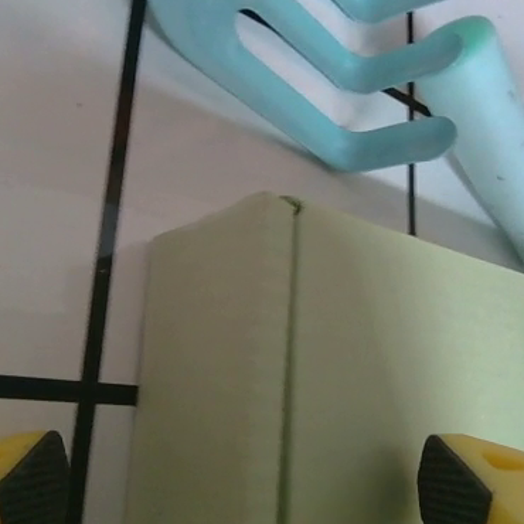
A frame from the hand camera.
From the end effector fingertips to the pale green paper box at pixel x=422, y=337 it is 4.0 centimetres.
